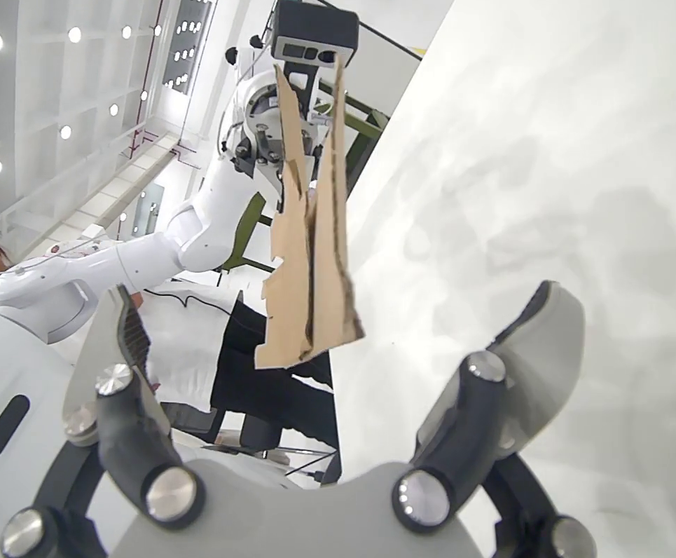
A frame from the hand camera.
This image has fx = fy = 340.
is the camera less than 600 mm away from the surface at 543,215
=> Yes.
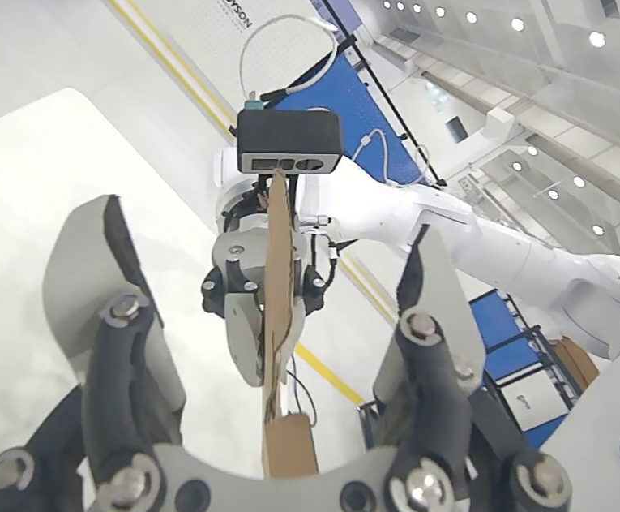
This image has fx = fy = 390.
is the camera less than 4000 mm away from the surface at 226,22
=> Yes.
